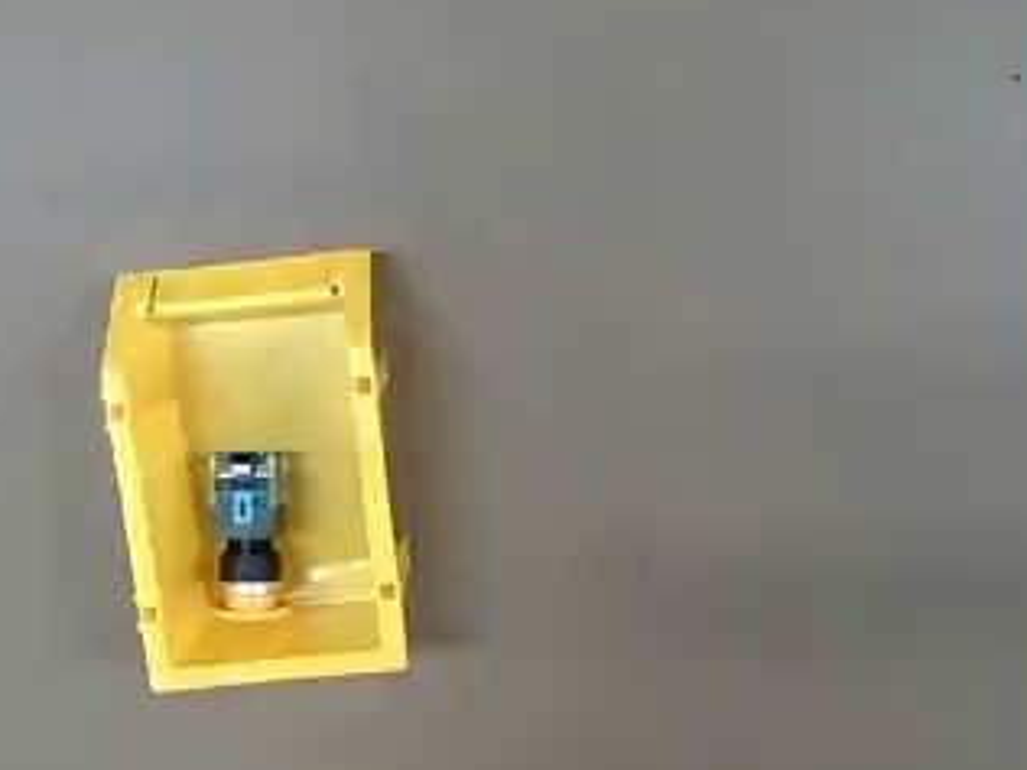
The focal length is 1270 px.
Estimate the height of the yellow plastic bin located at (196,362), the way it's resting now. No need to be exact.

9 centimeters

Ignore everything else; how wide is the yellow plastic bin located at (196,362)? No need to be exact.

11 centimeters

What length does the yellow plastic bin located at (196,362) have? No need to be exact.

18 centimeters

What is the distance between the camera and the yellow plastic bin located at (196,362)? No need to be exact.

58 centimeters

